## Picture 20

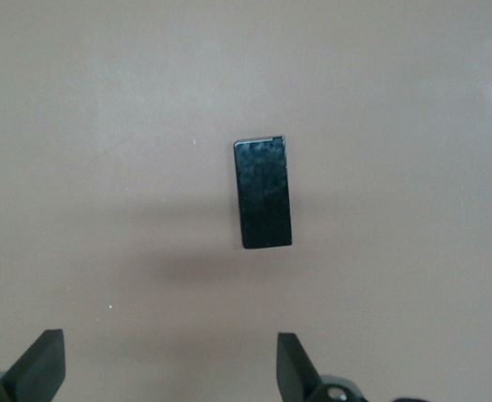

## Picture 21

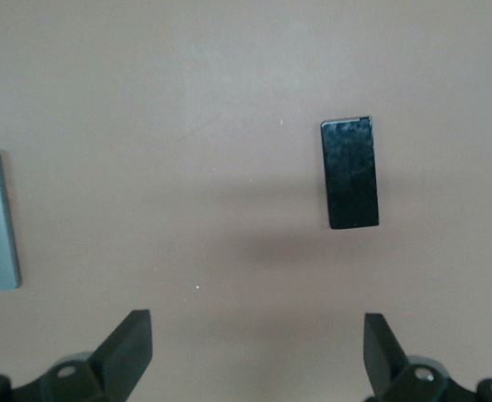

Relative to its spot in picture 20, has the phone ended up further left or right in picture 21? right
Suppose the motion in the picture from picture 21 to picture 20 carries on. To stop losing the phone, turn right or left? left
